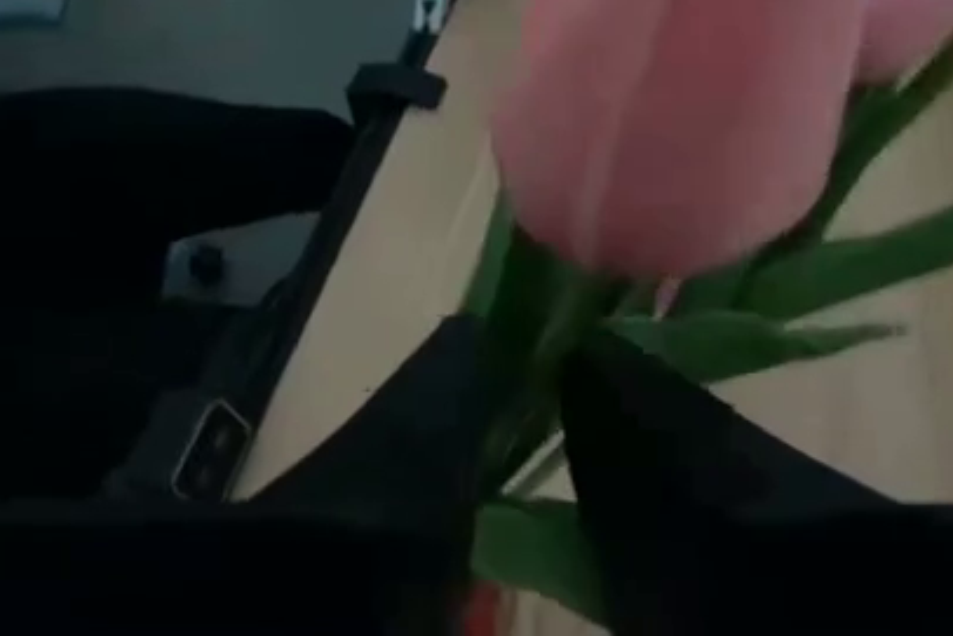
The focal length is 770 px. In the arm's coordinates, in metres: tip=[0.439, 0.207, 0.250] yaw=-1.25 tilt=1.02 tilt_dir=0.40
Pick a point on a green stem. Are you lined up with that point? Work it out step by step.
Green stem: pixel (522, 381)
Where the gripper would land, going straight down: (527, 346)
Offset right in the picture: about -0.001 m
Offset up in the picture: about -0.006 m
Picture right, in the arm's axes = (cos(yaw), sin(yaw)) = (cos(-1.25), sin(-1.25)) = (0.315, -0.949)
Picture up, in the arm's axes = (-sin(yaw), cos(yaw)) = (0.949, 0.315)
Move = offset right * picture right + offset up * picture up = -0.001 * (0.315, -0.949) + (-0.006) * (0.949, 0.315) = (-0.006, -0.001) m
Goal = tip + move = (0.439, 0.207) + (-0.006, -0.001) = (0.433, 0.206) m
Distance to move = sqrt((-0.006)^2 + (-0.001)^2) = 0.006 m
Lined up (within 0.02 m)? 0.006 < 0.02, so yes
